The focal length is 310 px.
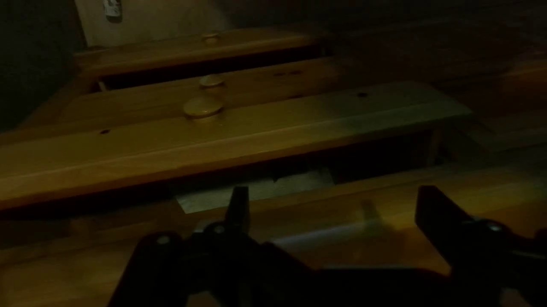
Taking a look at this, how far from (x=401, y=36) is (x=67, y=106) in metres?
0.692

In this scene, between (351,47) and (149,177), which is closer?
(149,177)

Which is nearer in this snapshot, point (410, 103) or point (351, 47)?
point (410, 103)

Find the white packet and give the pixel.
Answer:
[301, 182]

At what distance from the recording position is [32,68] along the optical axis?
0.893 meters

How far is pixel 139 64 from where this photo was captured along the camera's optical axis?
639 millimetres

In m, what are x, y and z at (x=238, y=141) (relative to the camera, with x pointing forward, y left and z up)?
(0.296, 0.035, 0.014)

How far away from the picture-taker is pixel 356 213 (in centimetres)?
22.1

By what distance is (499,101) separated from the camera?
0.406m

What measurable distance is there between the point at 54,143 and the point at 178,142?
14.5 cm

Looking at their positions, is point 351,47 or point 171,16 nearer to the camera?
point 351,47

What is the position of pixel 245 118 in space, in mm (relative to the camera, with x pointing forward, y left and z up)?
(333, 32, 40)

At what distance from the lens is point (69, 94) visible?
1.981 feet

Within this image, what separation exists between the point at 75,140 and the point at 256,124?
0.193 meters

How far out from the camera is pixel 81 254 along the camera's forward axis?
214 mm

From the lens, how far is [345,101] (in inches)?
13.68

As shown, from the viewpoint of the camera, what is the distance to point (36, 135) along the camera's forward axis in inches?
14.39

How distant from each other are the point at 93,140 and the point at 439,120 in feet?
1.150
